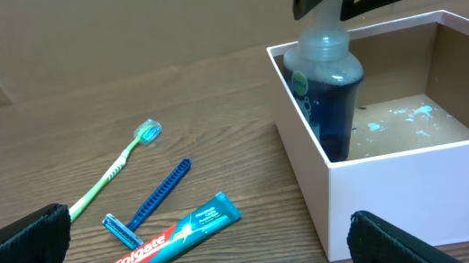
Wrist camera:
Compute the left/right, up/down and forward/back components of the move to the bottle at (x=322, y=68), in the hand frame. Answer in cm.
right 9.5 centimetres / up 0.2 centimetres / forward 16.7 centimetres

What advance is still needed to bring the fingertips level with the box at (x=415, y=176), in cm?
7.1 centimetres

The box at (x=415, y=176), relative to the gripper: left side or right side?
right

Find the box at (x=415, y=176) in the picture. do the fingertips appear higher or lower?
lower

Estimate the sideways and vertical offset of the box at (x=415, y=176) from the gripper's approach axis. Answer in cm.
right 12.5 centimetres / down 3.6 centimetres

